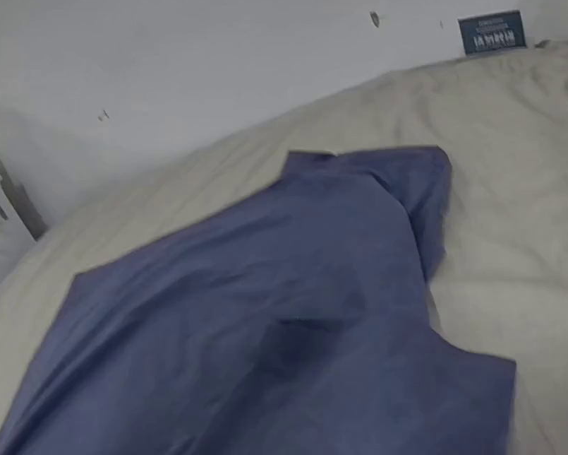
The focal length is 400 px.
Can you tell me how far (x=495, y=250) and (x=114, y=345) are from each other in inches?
16.27

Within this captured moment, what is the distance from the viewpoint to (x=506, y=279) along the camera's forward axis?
0.850 feet

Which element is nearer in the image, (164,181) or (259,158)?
(259,158)

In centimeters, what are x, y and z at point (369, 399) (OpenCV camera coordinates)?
(4.8, 10.4, 22.5)

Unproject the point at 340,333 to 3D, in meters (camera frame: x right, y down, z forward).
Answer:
(0.040, 0.077, 0.286)

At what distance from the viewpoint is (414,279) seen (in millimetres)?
296

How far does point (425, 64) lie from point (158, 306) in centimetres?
98.6

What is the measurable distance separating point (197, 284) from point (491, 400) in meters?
0.342

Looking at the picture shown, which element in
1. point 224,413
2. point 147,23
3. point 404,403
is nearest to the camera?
point 404,403

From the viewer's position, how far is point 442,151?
0.454 metres

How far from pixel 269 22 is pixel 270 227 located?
2.911 ft

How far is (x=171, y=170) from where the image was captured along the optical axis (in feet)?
3.777

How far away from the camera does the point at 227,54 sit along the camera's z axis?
1204mm

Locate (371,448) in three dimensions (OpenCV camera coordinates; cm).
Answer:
(4.2, 12.2, 19.6)

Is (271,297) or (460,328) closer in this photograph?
(460,328)

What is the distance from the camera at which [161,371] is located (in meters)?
0.359

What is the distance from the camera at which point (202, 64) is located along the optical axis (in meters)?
1.239

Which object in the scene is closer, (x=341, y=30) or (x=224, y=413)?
(x=224, y=413)

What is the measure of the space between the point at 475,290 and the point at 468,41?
1006mm

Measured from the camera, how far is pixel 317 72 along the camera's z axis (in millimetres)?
1170

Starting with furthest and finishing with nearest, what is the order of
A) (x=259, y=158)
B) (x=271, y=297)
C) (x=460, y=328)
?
(x=259, y=158) > (x=271, y=297) > (x=460, y=328)

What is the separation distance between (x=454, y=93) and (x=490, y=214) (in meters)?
0.416

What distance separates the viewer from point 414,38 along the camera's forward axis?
1.045 meters
